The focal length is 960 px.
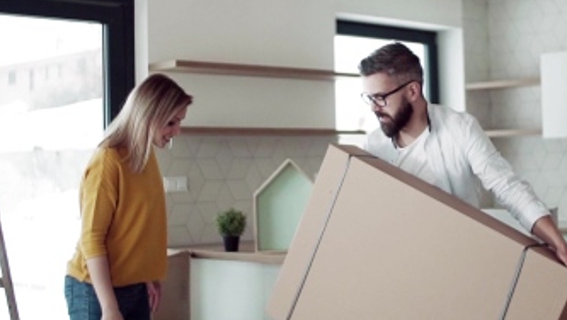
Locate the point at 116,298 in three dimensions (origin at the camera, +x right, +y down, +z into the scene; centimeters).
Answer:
(-48, 40, 286)

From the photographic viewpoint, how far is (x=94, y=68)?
15.8 ft

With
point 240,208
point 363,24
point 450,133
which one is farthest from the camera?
point 363,24

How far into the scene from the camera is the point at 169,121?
9.65 feet

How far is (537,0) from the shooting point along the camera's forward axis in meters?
6.50

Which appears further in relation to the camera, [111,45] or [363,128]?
[363,128]

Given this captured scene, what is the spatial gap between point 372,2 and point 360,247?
3853mm

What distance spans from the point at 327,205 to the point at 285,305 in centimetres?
28

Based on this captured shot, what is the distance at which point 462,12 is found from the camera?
6.60 metres

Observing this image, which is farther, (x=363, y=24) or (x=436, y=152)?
(x=363, y=24)

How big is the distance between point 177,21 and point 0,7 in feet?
2.92

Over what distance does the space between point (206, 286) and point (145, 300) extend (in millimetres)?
1517

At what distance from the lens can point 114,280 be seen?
286 cm

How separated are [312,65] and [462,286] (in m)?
3.59

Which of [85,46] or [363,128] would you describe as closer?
[85,46]

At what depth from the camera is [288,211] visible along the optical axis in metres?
4.25

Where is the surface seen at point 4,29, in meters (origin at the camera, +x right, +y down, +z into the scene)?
(-1.27, -0.60, 4.48)

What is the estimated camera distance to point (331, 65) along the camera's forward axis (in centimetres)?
565

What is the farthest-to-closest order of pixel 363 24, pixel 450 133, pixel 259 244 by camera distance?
pixel 363 24
pixel 259 244
pixel 450 133

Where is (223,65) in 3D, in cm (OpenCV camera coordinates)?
(-30, -48, 487)

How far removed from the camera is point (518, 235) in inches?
80.8

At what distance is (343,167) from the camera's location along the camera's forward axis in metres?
2.38

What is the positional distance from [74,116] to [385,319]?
2.85 m
